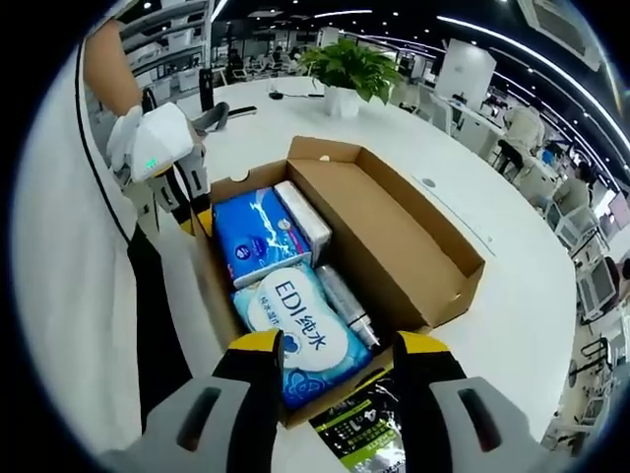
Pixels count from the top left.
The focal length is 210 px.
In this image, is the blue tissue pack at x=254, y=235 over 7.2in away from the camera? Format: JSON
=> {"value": true}
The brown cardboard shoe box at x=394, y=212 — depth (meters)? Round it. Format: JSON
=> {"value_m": 0.30}
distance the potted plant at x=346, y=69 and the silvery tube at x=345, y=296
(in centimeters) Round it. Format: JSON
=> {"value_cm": 68}
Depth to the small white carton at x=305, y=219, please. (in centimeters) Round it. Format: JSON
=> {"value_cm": 25}
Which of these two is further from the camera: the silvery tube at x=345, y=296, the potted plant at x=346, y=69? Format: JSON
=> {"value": "potted plant"}
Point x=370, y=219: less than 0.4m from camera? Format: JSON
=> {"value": true}
